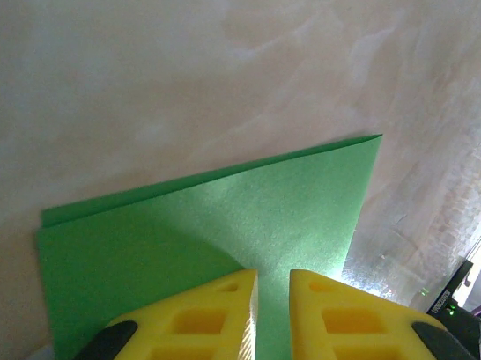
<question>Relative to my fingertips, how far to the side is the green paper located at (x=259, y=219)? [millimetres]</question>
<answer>3 left</answer>
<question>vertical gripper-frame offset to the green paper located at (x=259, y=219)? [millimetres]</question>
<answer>21 up</answer>
